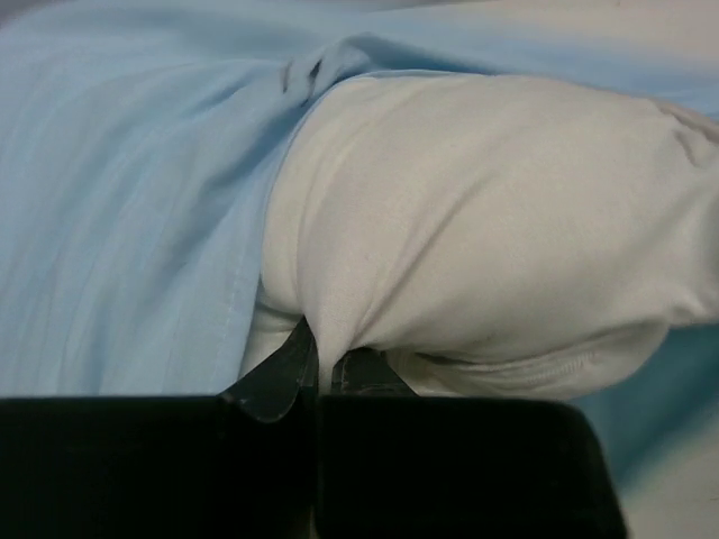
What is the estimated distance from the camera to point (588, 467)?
0.031 metres

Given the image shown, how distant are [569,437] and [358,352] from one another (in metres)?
0.074

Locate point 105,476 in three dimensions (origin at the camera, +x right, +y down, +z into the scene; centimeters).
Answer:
(-1.7, 1.4, 3.1)

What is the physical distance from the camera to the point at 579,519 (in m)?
0.029

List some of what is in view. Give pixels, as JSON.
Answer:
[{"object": "pillow", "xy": [472, 225]}, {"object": "blue pillowcase", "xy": [123, 202]}]

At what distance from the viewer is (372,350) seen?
0.107 m

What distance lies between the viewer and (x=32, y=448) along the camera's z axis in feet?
0.106

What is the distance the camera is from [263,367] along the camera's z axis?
96mm

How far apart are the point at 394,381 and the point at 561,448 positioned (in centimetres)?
5.7

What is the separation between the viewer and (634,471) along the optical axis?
7.96 inches

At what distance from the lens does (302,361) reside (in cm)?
10.0

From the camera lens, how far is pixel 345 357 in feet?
0.332

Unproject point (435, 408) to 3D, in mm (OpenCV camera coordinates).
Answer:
(7, 10, 34)
